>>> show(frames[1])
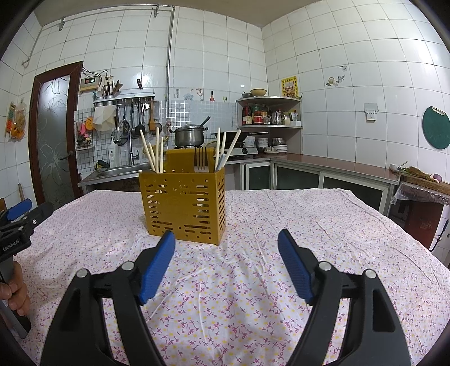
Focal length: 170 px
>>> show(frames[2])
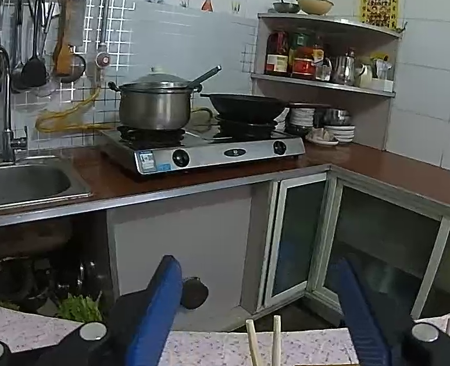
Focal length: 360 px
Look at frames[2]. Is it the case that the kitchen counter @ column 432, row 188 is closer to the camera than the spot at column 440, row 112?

yes

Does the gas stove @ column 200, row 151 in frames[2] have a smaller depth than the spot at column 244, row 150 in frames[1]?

yes

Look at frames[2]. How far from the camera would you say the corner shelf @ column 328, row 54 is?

1858 mm

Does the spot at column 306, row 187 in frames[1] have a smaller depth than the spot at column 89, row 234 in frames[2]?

no

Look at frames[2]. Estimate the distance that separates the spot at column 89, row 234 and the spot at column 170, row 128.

433 mm

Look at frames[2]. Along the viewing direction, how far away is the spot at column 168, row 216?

1099 mm

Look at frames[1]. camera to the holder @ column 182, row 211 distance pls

300 mm

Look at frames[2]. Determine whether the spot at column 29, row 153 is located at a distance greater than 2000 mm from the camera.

no

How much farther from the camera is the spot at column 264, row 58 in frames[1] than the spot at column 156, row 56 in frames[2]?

500 mm

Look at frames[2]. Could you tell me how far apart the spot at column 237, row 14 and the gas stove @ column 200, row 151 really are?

912 mm

